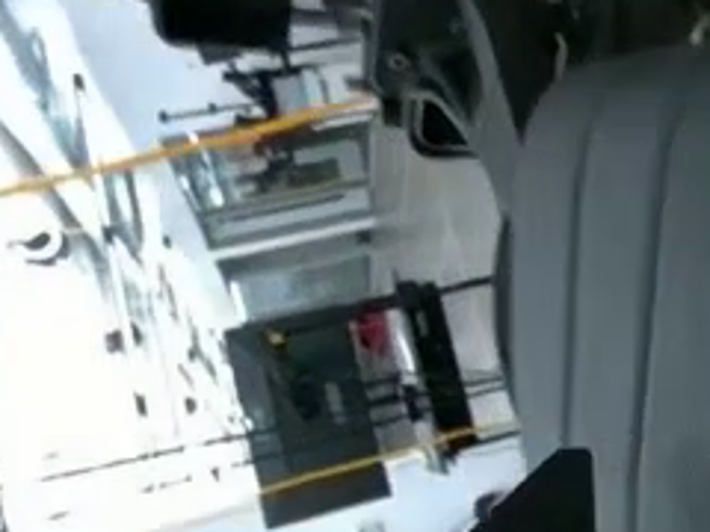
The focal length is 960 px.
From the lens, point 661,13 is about 0.17 meters away.
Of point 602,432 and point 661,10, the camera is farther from point 661,10.
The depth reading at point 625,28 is 0.17 meters.
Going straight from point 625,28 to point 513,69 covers 0.02 meters.
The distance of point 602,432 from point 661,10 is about 0.08 meters.
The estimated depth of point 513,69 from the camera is 0.17 meters.
